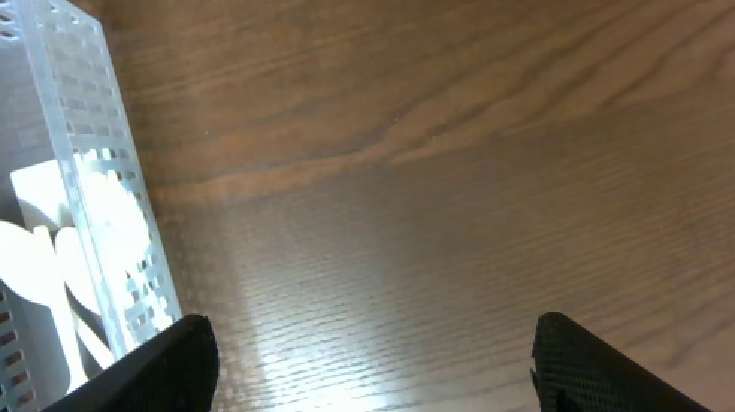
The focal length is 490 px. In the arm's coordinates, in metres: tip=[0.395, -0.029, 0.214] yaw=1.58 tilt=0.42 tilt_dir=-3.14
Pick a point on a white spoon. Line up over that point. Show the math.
White spoon: pixel (20, 253)
Spot straight below the gripper: (367, 225)
Error right in the picture ≈ -0.219 m
Error up in the picture ≈ -0.017 m
Picture right, in the arm's axes = (cos(yaw), sin(yaw)) = (cos(1.58), sin(1.58)) = (-0.009, 1.000)
Picture up, in the arm's axes = (-sin(yaw), cos(yaw)) = (-1.000, -0.009)
Move = error right × picture right + error up × picture up = -0.219 × (-0.009, 1.000) + (-0.017) × (-1.000, -0.009) = (0.019, -0.219) m
New position = tip + move = (0.395, -0.029) + (0.019, -0.219) = (0.414, -0.248) m
Distance to move = √(0.019² + (-0.219)²) = 0.220 m
Already lined up (within 0.02 m)? 0.220 ≥ 0.02, so no
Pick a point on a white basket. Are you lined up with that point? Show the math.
White basket: pixel (6, 100)
Spot straight below the gripper: (367, 225)
Error right in the picture ≈ -0.237 m
Error up in the picture ≈ 0.081 m
Picture right, in the arm's axes = (cos(yaw), sin(yaw)) = (cos(1.58), sin(1.58)) = (-0.009, 1.000)
Picture up, in the arm's axes = (-sin(yaw), cos(yaw)) = (-1.000, -0.009)
Move = error right × picture right + error up × picture up = -0.237 × (-0.009, 1.000) + 0.081 × (-1.000, -0.009) = (-0.079, -0.238) m
New position = tip + move = (0.395, -0.029) + (-0.079, -0.238) = (0.316, -0.267) m
Distance to move = √((-0.079)² + (-0.238)²) = 0.251 m
Lined up (within 0.02 m)? 0.251 ≥ 0.02, so no
